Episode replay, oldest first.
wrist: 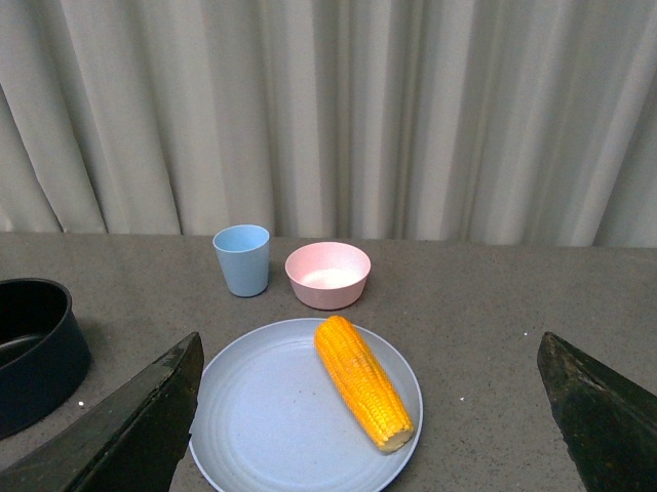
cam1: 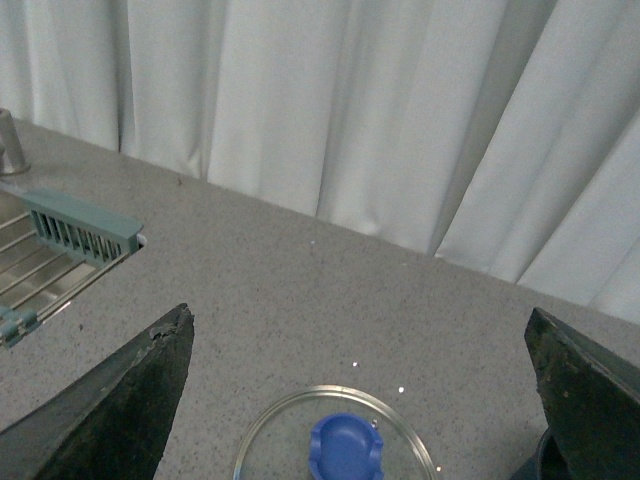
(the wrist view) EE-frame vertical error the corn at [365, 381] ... Down: 23.0 cm
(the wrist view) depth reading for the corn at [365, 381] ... 38.5 cm
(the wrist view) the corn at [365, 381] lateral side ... Right
